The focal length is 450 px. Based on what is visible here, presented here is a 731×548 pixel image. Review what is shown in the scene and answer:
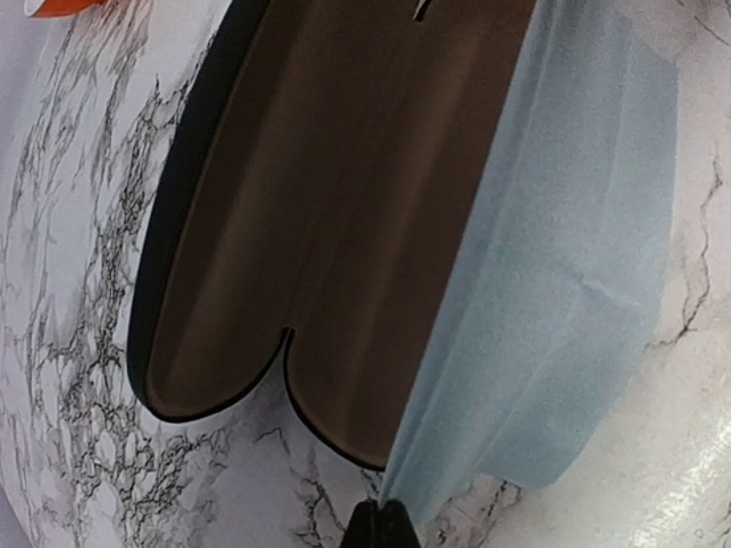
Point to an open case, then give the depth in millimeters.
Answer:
(329,187), 134 millimeters

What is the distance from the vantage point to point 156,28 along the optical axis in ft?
0.756

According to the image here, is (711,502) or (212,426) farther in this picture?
(212,426)

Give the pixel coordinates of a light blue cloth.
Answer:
(567, 253)

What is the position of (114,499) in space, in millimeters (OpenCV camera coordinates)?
(-167, 147, 238)

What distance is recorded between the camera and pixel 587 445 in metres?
0.115

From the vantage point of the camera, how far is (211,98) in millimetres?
84

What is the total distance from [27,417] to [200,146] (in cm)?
39.7

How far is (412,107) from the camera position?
0.133 m

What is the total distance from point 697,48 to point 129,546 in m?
0.386

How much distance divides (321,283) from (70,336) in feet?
0.749

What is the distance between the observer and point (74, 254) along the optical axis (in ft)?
0.858

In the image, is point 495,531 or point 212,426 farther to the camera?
point 212,426

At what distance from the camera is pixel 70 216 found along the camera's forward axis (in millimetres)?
268

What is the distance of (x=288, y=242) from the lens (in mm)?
131

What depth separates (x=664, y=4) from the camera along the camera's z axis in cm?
10.4

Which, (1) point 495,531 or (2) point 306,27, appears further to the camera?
(1) point 495,531

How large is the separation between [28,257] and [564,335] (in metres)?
0.400

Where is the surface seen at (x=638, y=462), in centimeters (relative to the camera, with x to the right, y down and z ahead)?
(8.0, 5.5, 10.7)
